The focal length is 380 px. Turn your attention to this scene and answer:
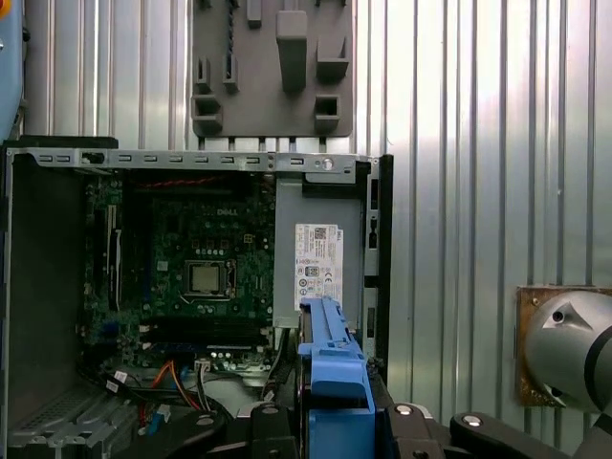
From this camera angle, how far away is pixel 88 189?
0.47m

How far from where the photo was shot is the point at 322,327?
18.2 cm

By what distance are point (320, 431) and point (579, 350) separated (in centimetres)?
42.8

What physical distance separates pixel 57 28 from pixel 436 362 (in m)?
0.66

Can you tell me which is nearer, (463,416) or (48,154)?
(463,416)

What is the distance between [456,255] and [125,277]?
1.330ft

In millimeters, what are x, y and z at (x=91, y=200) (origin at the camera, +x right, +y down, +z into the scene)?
(-272, -42, 476)

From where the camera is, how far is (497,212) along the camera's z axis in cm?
49.6

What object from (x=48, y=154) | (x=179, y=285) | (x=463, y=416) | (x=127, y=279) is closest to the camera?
(x=463, y=416)

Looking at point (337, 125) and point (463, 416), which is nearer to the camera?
point (463, 416)

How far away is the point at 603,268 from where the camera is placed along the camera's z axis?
49.9 cm

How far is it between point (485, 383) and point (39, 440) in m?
0.51

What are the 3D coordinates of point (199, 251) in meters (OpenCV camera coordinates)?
(-0.133, 0.023, 0.472)

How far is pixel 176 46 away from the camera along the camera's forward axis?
0.49 meters

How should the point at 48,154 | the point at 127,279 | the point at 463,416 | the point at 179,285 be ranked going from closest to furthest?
the point at 463,416 < the point at 48,154 < the point at 127,279 < the point at 179,285

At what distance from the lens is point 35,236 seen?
0.37 metres

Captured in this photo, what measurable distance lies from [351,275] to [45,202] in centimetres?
32.0

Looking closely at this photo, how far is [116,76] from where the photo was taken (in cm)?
49.1

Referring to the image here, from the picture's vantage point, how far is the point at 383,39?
0.49m

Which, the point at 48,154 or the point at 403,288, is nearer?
the point at 48,154

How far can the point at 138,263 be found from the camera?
0.44 meters

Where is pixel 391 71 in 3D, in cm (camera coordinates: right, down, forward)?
(11.3, -21.4, 49.5)

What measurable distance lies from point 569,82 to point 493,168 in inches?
6.09
